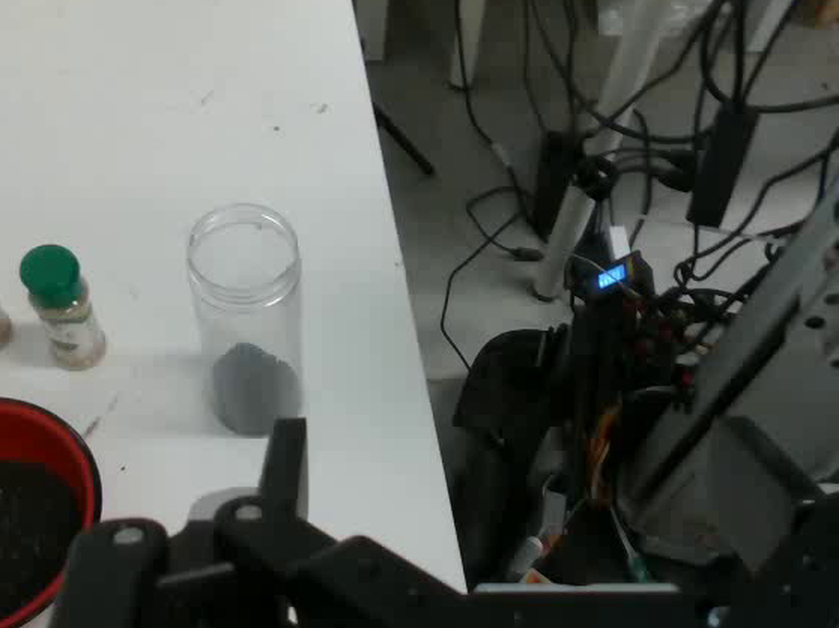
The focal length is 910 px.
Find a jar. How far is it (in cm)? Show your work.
Position in the image: (242, 245)
Endpoints: (199, 324), (299, 315)
Span in pixels = sqrt((299 - 199)^2 + (324 - 315)^2) = 100 px
Real span ≈ 5.9 cm
Depth = focal length * real span / span in pixels = 910 * 5.9 / 100 = 53.7 cm
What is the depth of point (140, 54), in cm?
83.0
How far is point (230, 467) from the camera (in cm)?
62.5
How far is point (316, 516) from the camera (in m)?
0.61
